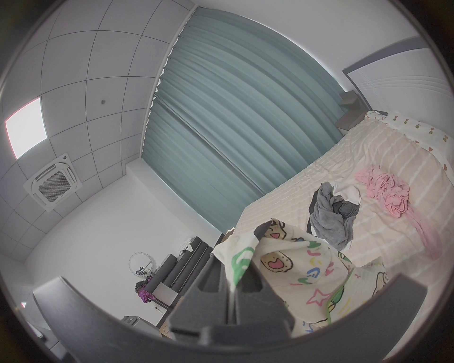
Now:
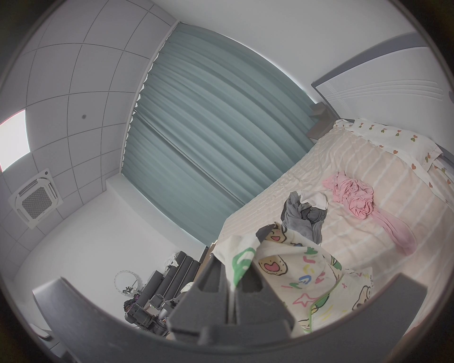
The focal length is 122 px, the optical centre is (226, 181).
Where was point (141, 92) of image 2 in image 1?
[161, 77]
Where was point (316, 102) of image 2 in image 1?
[346, 90]
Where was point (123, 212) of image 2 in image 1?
[142, 196]
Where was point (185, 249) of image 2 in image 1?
[201, 235]
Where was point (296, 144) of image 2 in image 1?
[325, 134]
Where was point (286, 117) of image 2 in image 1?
[315, 104]
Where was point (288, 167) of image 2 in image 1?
[315, 158]
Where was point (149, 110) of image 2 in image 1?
[170, 95]
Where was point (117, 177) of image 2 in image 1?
[137, 162]
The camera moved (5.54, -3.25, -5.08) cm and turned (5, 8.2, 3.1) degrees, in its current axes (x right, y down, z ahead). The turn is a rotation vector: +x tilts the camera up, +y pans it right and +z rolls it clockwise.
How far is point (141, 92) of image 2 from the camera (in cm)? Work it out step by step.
In image 1: (161, 77)
Lens distortion: too large to triangulate
Estimated depth ≈ 152.1 cm
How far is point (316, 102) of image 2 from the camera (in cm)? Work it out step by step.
In image 1: (346, 90)
Lens distortion: too large to triangulate
Estimated depth ≈ 105.2 cm
